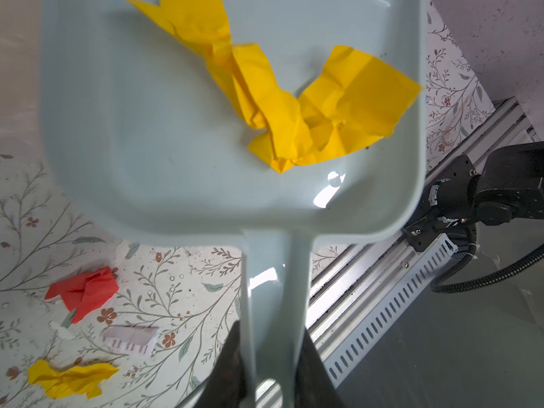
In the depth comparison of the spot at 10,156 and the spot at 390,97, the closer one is the spot at 390,97.
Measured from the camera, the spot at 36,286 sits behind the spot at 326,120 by 0.147 meters.
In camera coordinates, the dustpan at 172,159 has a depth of 0.094 meters.
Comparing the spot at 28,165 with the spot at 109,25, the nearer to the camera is the spot at 109,25.
